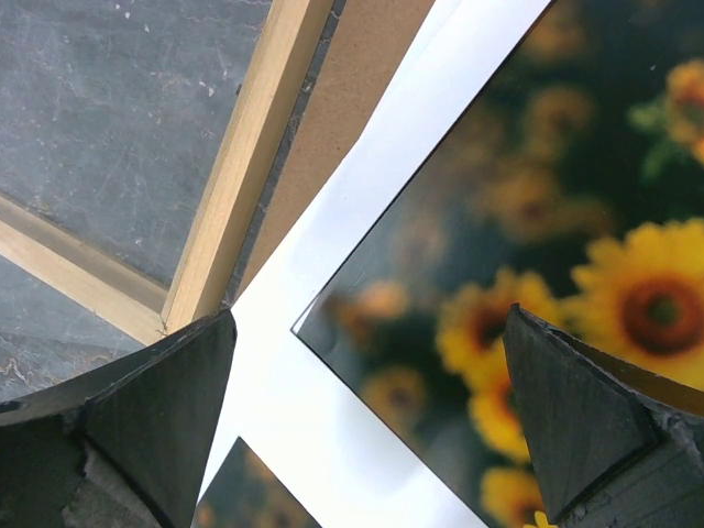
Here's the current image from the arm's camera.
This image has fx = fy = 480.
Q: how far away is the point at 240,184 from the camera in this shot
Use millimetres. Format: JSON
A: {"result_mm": 183}
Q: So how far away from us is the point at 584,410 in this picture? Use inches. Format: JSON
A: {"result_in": 3.5}
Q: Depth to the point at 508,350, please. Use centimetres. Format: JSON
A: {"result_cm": 14.2}
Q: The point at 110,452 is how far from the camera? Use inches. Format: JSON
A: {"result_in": 3.2}
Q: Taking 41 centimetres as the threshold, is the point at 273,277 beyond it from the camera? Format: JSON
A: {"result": false}
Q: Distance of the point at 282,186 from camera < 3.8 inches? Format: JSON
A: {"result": false}
